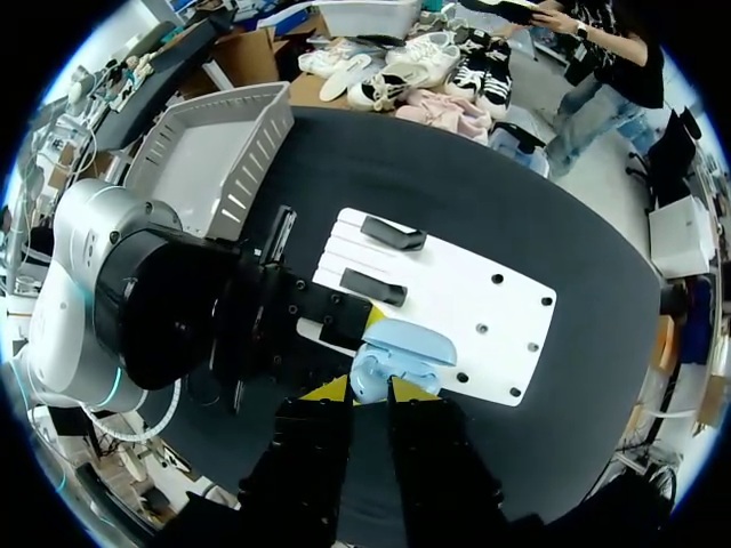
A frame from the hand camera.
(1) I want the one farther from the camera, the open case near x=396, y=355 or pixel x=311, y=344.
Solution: Pixel x=311, y=344.
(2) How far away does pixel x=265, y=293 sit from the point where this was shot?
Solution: 11.8 centimetres.
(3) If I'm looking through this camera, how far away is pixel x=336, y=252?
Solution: 27.3 centimetres.
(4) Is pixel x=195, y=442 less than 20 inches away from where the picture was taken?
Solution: Yep.
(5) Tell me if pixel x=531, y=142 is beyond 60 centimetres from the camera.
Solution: Yep.
